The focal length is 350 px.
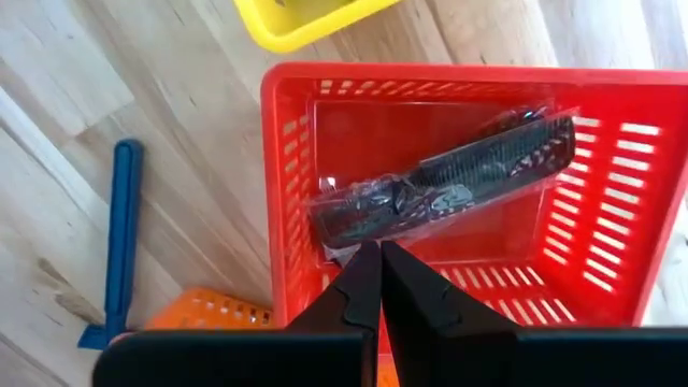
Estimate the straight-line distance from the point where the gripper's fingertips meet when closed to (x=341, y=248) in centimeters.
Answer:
5.2

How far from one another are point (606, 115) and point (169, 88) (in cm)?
18.5

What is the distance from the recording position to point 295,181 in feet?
0.436

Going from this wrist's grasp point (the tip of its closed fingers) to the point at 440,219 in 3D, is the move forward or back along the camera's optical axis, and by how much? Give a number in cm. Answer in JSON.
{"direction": "forward", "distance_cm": 5.0}

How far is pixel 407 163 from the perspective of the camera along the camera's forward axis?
16.3cm

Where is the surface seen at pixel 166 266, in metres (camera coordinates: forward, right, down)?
(0.175, -0.093, 0.036)

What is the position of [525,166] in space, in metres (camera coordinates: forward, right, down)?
(0.148, 0.074, -0.012)

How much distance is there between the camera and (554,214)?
6.94 inches

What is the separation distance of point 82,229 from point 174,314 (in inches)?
2.34

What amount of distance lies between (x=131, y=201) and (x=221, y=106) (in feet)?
0.199

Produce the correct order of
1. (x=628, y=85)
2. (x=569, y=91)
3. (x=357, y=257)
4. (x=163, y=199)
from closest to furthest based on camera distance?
(x=357, y=257) < (x=628, y=85) < (x=569, y=91) < (x=163, y=199)

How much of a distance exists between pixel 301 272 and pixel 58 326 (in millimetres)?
139

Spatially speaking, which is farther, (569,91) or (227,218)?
(227,218)

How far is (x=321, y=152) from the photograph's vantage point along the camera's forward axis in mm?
162

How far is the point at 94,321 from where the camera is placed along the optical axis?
7.10 inches

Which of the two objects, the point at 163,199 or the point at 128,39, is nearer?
the point at 128,39

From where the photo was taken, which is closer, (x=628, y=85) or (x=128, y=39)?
(x=628, y=85)

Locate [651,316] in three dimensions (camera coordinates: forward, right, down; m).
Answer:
(0.225, 0.195, 0.080)

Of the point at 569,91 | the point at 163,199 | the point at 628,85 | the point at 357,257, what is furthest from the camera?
the point at 163,199

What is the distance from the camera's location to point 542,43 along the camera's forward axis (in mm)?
163

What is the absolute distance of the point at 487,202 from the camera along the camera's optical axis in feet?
0.508

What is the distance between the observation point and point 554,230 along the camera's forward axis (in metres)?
0.177

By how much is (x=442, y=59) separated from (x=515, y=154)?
5.4cm

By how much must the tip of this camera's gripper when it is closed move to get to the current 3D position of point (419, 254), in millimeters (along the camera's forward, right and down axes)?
(69, 25, 12)

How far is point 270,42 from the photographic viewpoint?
0.098 m

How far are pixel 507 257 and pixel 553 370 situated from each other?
163 millimetres

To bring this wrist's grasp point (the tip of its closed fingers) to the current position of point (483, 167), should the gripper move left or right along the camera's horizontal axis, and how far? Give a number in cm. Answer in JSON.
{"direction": "right", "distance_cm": 4.5}
